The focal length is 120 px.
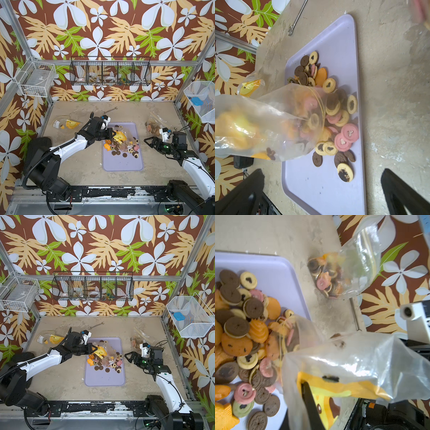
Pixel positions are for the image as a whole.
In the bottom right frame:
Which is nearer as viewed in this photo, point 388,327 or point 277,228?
point 277,228

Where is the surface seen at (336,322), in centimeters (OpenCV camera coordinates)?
(4.4, 0.1, 43.1)

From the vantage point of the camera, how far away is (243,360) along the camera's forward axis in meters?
0.158

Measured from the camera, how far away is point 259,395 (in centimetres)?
17.9

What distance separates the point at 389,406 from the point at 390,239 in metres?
0.586

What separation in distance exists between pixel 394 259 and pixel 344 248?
0.359 m

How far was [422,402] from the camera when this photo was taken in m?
0.644

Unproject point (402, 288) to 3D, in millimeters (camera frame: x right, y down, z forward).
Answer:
(328, -135, 577)

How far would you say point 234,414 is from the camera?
14.9 centimetres

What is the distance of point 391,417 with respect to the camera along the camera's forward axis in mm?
377

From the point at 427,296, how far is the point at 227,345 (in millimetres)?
668

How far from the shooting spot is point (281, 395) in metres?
0.221

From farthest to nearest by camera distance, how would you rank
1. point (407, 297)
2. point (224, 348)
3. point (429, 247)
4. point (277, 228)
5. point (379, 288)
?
point (379, 288) > point (407, 297) > point (429, 247) > point (277, 228) > point (224, 348)

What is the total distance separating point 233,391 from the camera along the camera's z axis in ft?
0.512

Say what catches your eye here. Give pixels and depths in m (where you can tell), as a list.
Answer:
- ziploc bag (362,368)
- cookies (235,328): 0.146 m

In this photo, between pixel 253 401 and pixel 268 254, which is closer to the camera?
pixel 253 401

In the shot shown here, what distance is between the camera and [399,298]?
592 millimetres

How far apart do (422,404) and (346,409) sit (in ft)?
1.542
